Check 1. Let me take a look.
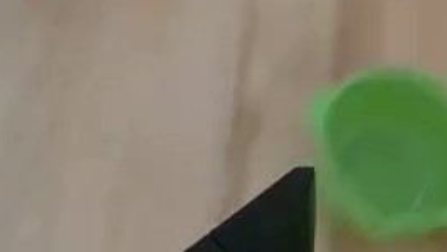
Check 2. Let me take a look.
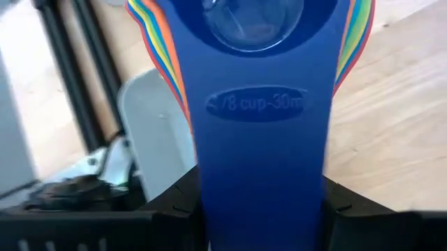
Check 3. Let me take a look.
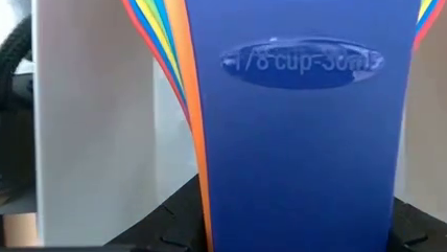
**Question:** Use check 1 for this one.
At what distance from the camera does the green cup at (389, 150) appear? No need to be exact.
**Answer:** 233 mm.

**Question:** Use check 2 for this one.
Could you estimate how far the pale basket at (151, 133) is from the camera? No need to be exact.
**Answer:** 249 mm.

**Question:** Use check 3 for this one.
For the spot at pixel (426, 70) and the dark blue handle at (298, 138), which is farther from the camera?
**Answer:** The spot at pixel (426, 70).

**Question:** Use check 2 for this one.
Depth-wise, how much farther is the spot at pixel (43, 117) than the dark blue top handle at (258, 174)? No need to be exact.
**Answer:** 273 mm.

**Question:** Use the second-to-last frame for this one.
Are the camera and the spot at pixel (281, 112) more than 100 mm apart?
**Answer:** Nope.

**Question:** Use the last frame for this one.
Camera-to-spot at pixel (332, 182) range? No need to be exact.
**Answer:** 59 mm.

